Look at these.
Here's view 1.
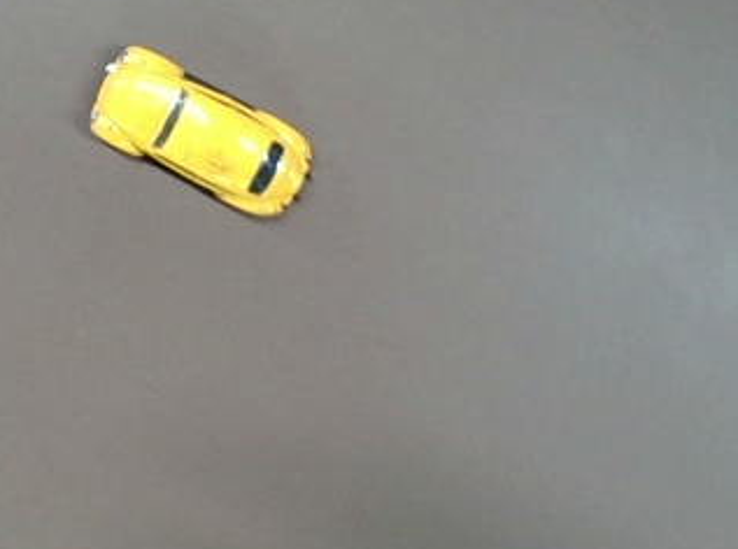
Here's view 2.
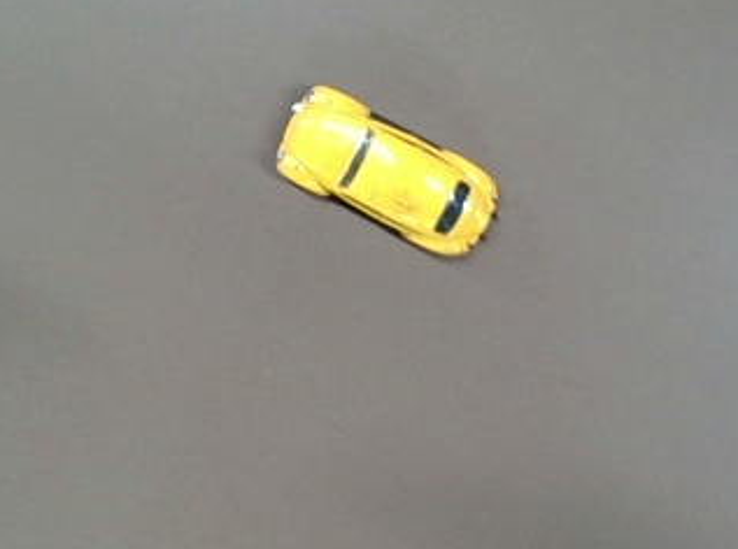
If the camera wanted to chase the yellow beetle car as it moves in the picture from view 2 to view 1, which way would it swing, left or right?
left
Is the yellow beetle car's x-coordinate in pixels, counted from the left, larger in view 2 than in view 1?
yes
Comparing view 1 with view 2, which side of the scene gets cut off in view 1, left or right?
left
